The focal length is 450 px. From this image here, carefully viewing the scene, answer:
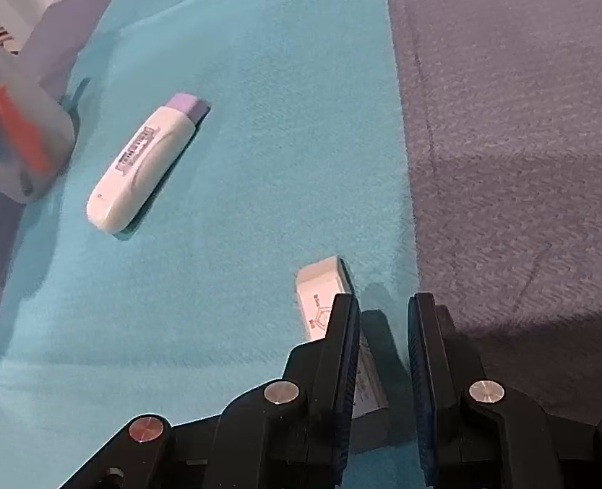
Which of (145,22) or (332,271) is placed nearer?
(332,271)

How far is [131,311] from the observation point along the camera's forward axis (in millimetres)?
184

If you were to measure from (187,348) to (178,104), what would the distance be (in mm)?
116

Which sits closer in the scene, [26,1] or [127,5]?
[127,5]

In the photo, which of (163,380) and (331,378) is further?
(163,380)

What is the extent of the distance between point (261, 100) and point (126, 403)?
147 millimetres

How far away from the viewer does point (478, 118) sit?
0.152 meters

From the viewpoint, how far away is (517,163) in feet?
0.457

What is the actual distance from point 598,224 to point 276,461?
0.389ft

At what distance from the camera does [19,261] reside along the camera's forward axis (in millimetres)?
238

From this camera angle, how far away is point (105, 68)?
0.926 ft

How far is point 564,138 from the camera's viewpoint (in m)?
0.134

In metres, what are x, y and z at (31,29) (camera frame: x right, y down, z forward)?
(-0.557, -0.390, 0.688)

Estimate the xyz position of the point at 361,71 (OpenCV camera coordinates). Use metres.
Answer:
(0.025, -0.075, 0.183)

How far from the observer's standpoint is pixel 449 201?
0.145 m

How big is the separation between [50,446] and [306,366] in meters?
0.168

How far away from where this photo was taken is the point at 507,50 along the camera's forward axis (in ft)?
0.518

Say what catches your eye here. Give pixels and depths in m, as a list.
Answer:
- white eraser [321, 287]: 0.141 m
- frosted pen cup [6, 125]: 0.213 m
